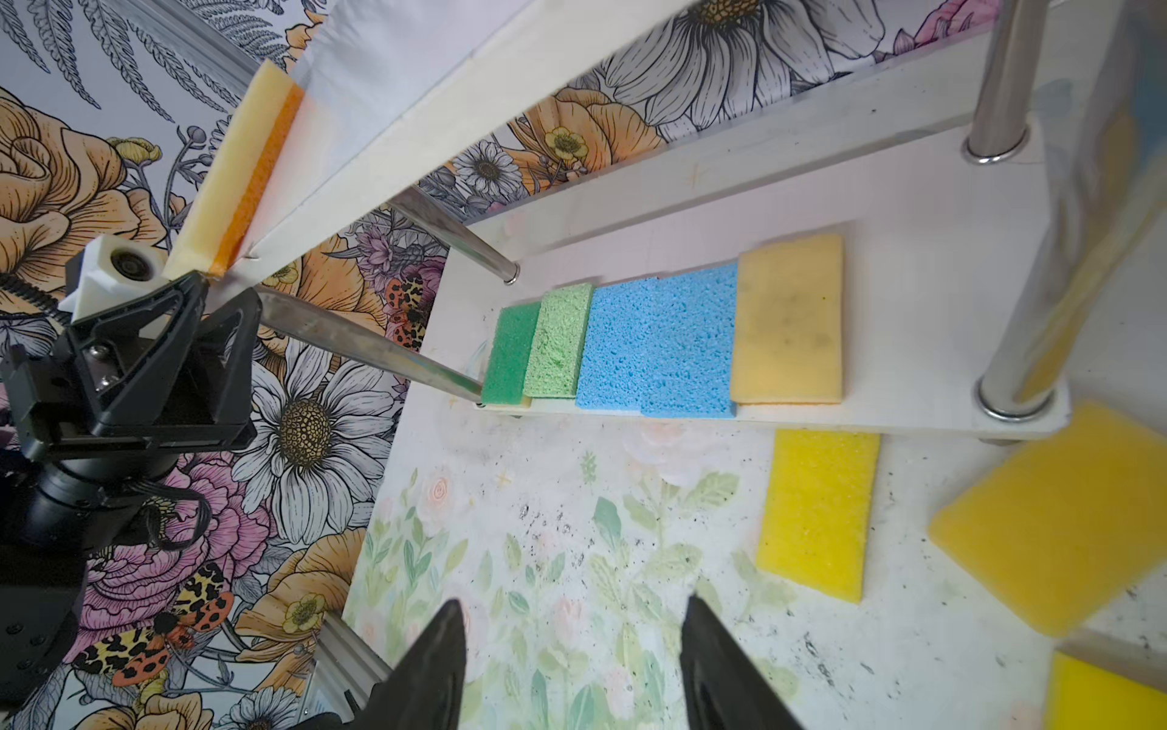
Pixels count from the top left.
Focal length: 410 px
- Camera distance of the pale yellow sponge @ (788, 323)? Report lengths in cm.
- The depth is 28.7 centimetres.
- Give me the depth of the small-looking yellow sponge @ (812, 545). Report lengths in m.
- It's roughly 0.304 metres from the lens.
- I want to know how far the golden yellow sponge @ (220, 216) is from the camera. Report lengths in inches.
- Its depth is about 8.6 inches.
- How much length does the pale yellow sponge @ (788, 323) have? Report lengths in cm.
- Maybe 11.3 centimetres.
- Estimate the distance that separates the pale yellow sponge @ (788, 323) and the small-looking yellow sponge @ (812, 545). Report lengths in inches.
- Roughly 6.1 inches in a straight line.
